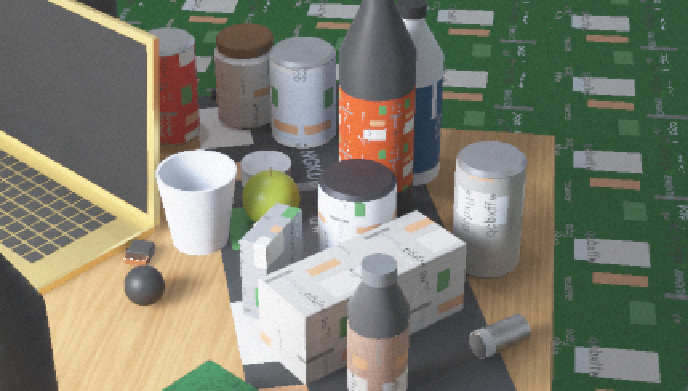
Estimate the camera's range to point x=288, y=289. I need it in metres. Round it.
1.2m
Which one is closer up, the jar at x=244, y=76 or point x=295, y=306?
point x=295, y=306
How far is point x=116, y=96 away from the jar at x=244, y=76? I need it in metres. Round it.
0.2m
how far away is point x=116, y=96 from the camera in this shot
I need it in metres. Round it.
1.4m
